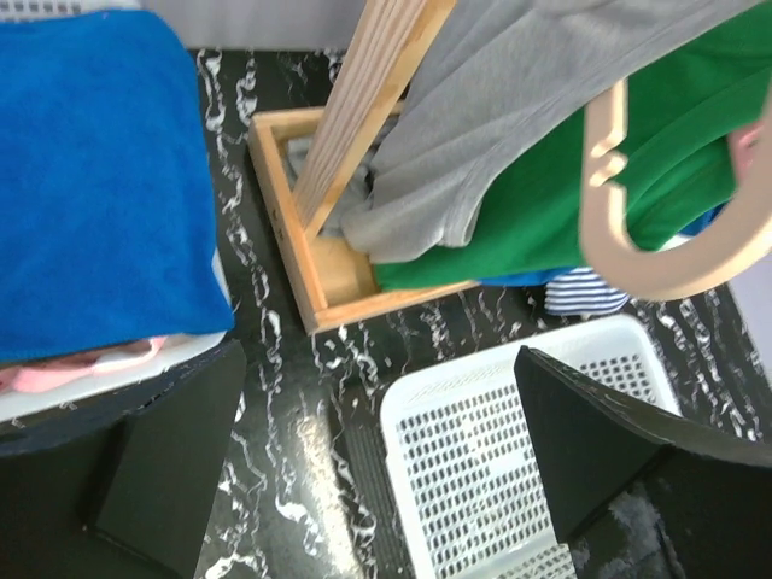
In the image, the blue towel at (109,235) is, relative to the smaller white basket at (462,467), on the left.
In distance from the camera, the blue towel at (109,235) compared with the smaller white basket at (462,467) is closer.
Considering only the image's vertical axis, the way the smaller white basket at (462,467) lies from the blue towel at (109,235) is down.
